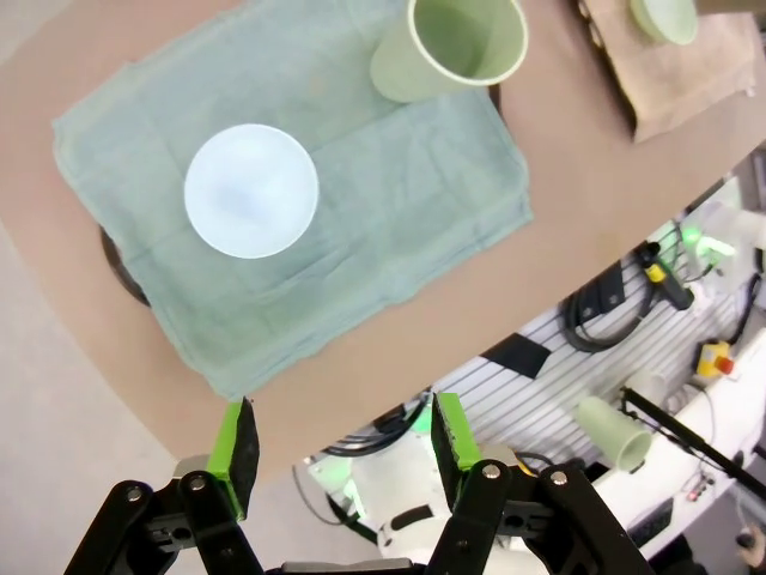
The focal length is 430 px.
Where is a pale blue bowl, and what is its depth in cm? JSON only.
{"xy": [249, 191], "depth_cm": 35.5}
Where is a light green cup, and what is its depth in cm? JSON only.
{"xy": [454, 46], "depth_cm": 33.1}
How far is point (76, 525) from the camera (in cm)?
139.6
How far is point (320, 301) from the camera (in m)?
0.438
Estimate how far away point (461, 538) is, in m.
0.082
